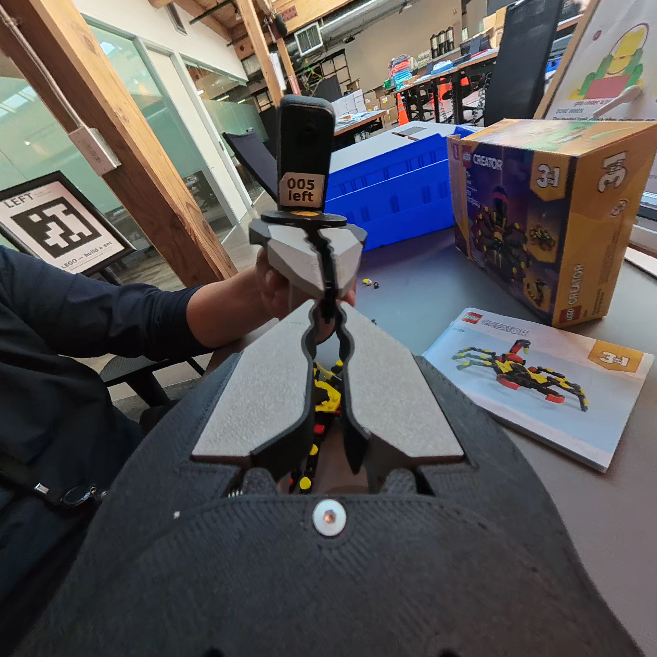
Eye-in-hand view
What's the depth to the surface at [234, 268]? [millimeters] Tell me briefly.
The surface at [234, 268] sits about 1301 millimetres away.

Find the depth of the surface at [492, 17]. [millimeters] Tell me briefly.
The surface at [492, 17] sits about 4239 millimetres away.

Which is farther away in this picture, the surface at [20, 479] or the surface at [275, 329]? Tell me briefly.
the surface at [20, 479]

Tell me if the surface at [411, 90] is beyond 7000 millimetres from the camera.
no

